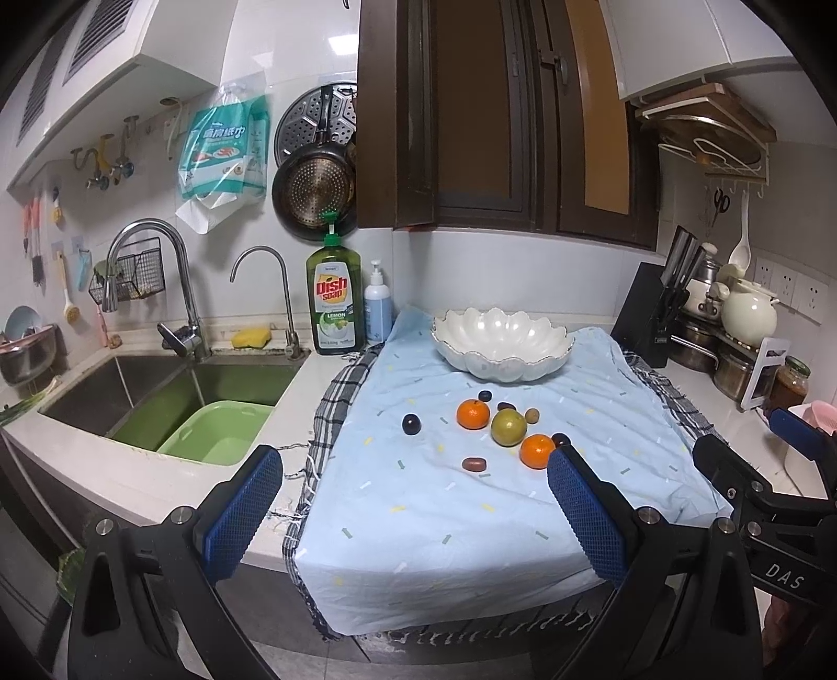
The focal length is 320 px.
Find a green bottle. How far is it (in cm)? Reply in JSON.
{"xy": [335, 293], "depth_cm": 61.3}
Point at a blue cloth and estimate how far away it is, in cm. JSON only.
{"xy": [408, 539], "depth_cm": 27.3}
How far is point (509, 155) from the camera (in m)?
0.720
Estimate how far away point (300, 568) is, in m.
0.245
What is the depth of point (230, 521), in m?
0.070
